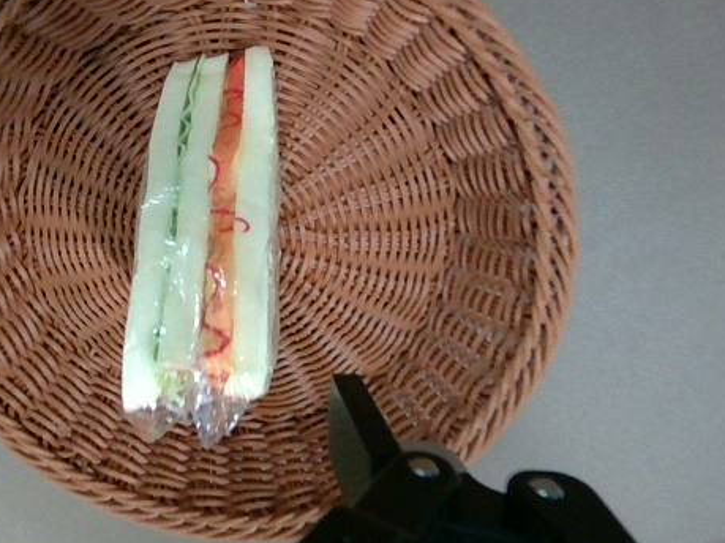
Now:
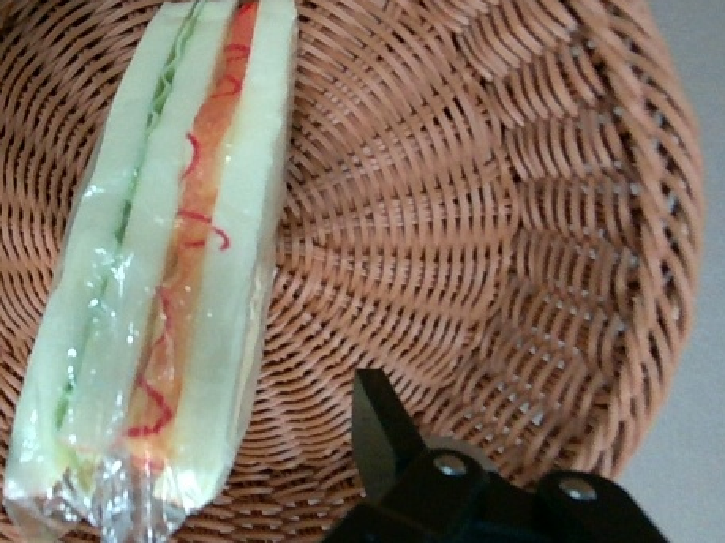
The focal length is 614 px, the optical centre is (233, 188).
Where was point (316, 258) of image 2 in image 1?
[309, 239]
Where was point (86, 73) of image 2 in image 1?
[117, 122]
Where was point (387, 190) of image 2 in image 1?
[355, 181]
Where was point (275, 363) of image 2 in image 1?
[288, 327]
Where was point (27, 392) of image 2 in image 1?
[130, 342]
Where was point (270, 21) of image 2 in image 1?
[255, 70]
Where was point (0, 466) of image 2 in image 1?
[82, 438]
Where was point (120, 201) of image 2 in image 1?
[169, 208]
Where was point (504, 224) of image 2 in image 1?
[445, 196]
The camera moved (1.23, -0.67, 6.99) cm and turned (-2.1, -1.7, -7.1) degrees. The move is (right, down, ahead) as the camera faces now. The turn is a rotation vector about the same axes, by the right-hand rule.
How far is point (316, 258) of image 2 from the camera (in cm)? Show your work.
In image 1: (309, 239)
Lens distortion: small
With the camera's turn undone = (309, 239) rotated by (2.1, 1.7, 7.1) degrees = (322, 227)
Parallax in y = 227 - 258 = -31 px
Pixels from centre = 227 - 188 = 39 px
Depth = (focal length × move down - pixels from centre × move ahead) / parallax = (614 × (-0.67) - 39 × 6.99) / (-31) = (-411.38 - 272.61) / (-31) = -683.99 / (-31) = 22.1 cm
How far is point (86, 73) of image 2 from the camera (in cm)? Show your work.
In image 1: (117, 122)
Lens distortion: small
With the camera's turn undone = (117, 122) rotated by (2.1, 1.7, 7.1) degrees = (146, 87)
Parallax in x = 146 - 86 = 60 px
Pixels from centre = 146 - 233 = -87 px
Depth = (focal length × move right - pixels from centre × move ahead) / parallax = (614 × 1.23 - (-87) × 6.99) / 60 = (755.22 - (-608.13)) / 60 = 1363.35 / 60 = 22.7 cm
